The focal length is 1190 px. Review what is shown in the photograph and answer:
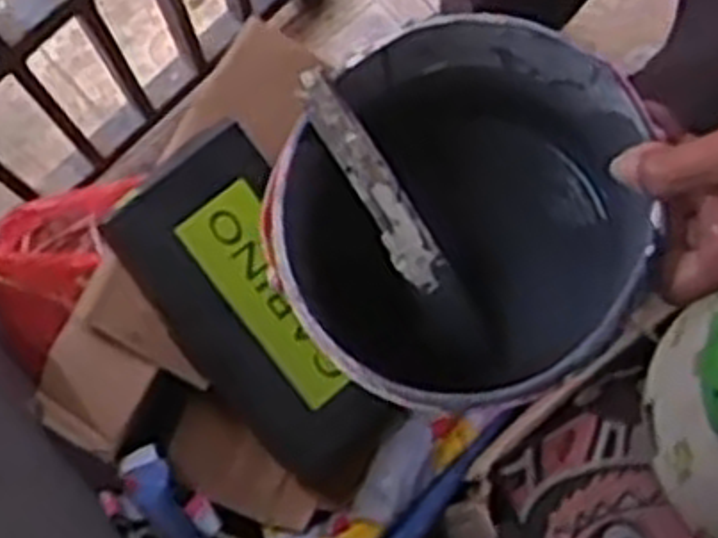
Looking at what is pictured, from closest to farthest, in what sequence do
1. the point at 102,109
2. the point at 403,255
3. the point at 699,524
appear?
the point at 403,255 < the point at 699,524 < the point at 102,109

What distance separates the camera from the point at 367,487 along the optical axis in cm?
111.1

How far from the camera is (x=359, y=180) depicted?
57.7cm

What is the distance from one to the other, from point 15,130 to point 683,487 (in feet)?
3.027

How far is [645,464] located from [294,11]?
72.1 cm

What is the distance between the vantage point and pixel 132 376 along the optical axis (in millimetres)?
1114

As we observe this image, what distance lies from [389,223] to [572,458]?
562 millimetres

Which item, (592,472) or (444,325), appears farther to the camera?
(592,472)

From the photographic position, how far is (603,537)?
3.515 feet

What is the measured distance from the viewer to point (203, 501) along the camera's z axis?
1114 millimetres

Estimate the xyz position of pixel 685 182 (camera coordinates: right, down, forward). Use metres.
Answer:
(0.138, -0.037, 0.504)

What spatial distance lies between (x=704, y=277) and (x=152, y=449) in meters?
0.674

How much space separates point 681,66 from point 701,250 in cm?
31.0

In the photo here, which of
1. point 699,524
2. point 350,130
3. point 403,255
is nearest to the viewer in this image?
point 350,130

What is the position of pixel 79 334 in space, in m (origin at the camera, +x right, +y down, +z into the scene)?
(-0.258, 0.060, 1.101)

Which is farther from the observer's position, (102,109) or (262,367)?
(102,109)

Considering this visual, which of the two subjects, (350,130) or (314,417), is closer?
(350,130)

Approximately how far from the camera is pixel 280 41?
1.106 metres

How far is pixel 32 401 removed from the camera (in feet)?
3.676

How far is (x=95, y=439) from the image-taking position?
3.616ft

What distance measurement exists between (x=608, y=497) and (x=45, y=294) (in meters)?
0.571

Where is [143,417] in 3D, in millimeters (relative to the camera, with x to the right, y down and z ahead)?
(-201, 138, 1118)

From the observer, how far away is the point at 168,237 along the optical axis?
1012 mm
